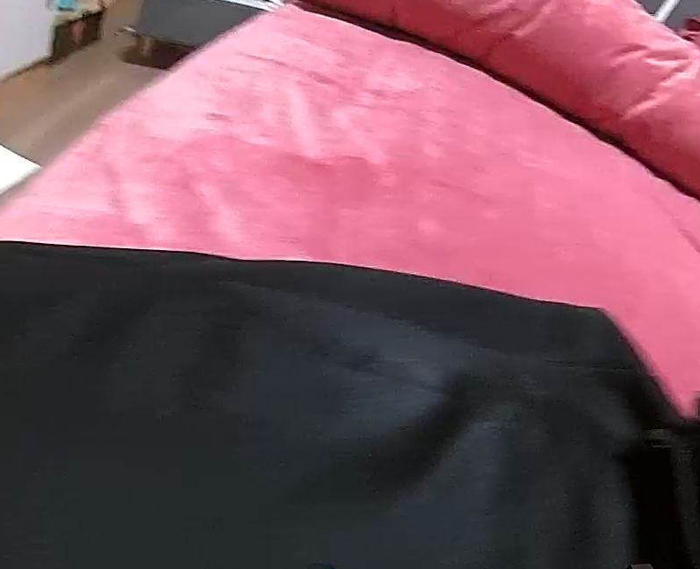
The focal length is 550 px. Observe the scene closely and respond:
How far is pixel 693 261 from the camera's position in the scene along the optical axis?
43.4cm

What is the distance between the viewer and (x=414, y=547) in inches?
5.63

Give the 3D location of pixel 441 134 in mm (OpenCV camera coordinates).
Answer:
(66, -121, 417)

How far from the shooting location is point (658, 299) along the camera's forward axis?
342mm

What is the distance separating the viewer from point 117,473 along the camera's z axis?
137 millimetres

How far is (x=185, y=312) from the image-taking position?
186 millimetres

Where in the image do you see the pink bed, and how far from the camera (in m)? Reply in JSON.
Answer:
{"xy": [403, 163], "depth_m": 0.355}

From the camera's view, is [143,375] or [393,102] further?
[393,102]

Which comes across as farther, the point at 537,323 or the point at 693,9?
the point at 693,9

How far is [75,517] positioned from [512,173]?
1.225ft

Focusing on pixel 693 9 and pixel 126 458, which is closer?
pixel 126 458

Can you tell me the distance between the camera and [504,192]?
1.220 ft

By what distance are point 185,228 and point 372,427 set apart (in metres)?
0.14

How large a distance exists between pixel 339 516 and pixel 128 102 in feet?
1.12

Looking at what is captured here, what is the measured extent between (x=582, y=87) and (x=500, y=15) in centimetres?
13.4

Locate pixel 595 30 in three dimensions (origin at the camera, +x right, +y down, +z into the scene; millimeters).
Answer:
(268, -331, 569)

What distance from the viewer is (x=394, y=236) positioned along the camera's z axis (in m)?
0.28

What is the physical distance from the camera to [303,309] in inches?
7.66
